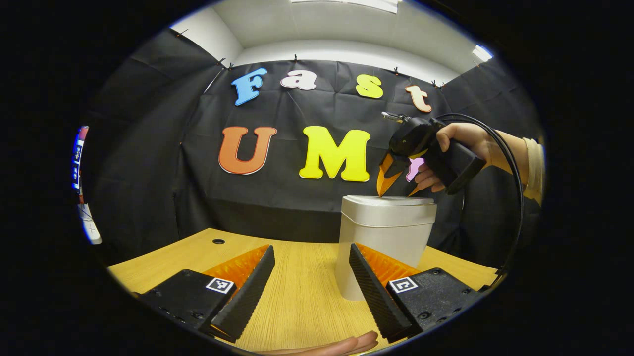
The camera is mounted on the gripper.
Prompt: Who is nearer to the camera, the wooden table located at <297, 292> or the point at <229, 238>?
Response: the wooden table located at <297, 292>

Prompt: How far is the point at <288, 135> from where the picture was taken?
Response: ~26.1 inches

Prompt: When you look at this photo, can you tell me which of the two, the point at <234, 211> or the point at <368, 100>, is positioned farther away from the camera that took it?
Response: the point at <368, 100>

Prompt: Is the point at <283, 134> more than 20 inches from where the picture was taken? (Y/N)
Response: Y

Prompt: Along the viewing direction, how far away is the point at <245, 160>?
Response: ~24.5 inches

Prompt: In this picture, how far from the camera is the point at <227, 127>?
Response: ~24.4 inches

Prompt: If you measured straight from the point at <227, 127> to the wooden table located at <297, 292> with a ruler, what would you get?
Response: ~30.2 inches

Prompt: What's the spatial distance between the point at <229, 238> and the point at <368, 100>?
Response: ~40.7 inches

